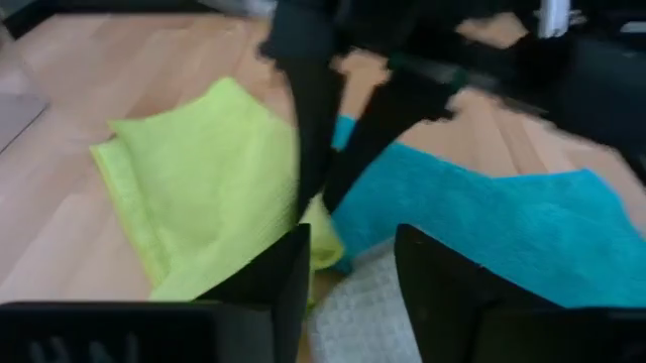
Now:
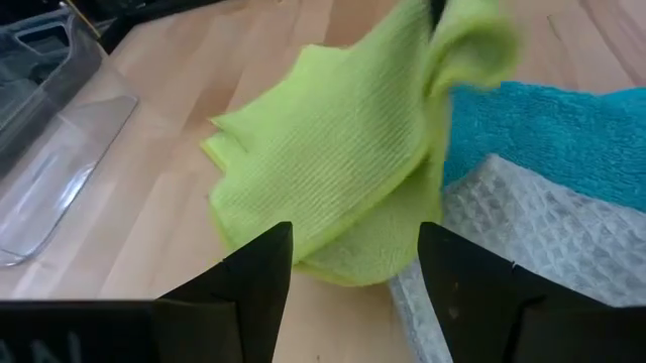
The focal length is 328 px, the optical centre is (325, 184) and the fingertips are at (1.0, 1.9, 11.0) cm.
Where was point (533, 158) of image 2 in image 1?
[444, 228]
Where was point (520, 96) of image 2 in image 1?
[437, 170]
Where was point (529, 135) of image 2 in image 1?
[442, 206]
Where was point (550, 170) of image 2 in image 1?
[455, 240]
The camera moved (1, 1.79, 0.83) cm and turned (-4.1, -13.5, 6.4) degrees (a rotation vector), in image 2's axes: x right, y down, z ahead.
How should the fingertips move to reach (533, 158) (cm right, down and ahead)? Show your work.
Match in image 1: (444, 228)
Lens distortion: small
Without the rotation = (444, 228) rotated by (4.1, 13.5, -6.4) degrees = (544, 188)
Parallax in y = 188 - 158 = 30 px
Pixels from centre = 188 - 184 = 4 px
Depth = (focal length * move down - pixels from centre * move ahead) / parallax = (328 * 1.79 - 4 * 0.83) / 30 = (587.12 - 3.32) / 30 = 583.8 / 30 = 19.5 cm
Right of the camera = (x - centre x) * depth / focal length = (533 - 325) * 19.5 / 328 = 12.4 cm
Down from the camera = (y - centre y) * depth / focal length = (158 - 184) * 19.5 / 328 = -1.5 cm
From the fingertips = (right, down, depth) - fingertips = (12.4, -1.5, 19.5) - (1.0, 1.9, 11.0) = (11.4, -3.4, 8.5) cm
Between the fingers? no
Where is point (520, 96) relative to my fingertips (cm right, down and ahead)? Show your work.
Match in image 1: (437, 170)
Lens distortion: small, but the shift is too small to rely on once the turn is undone
Estimated depth: about 21.8 cm
Right of the camera = (x - centre x) * depth / focal length = (520 - 325) * 21.8 / 328 = 13.0 cm
Down from the camera = (y - centre y) * depth / focal length = (96 - 184) * 21.8 / 328 = -5.8 cm
From the fingertips = (right, down, depth) - fingertips = (13.0, -5.8, 21.8) - (1.0, 1.9, 11.0) = (12.0, -7.7, 10.8) cm
Between the fingers? no
